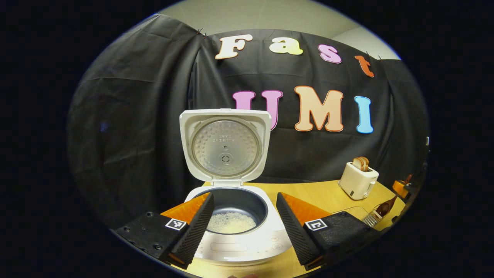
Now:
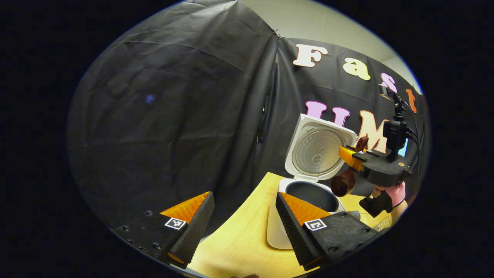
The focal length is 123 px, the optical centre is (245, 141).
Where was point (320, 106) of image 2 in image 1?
[248, 95]
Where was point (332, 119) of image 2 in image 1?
[264, 105]
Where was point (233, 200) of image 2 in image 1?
hidden
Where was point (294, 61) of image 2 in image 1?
[216, 56]
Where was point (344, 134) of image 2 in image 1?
[248, 119]
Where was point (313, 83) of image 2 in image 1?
[236, 73]
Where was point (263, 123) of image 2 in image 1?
hidden
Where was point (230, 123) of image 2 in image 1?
[147, 137]
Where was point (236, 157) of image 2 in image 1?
[171, 170]
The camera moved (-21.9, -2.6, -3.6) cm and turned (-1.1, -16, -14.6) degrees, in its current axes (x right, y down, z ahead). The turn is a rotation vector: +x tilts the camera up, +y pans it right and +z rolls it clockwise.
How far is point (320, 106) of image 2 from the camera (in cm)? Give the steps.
Same point in image 1: (248, 95)
Lens distortion: too large to triangulate
Depth by eye ≈ 67.2 cm
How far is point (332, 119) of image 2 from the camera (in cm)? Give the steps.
Same point in image 1: (264, 105)
Lens distortion: too large to triangulate
Depth by eye ≈ 63.6 cm
